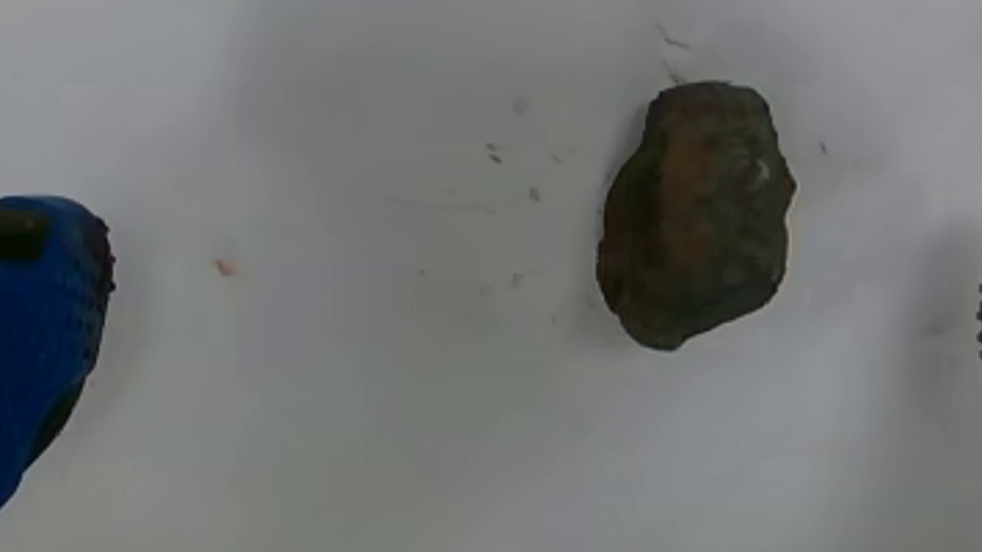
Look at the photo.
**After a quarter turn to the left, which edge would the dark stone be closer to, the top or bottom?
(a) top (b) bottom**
(a) top

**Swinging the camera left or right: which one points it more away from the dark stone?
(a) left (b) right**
(a) left

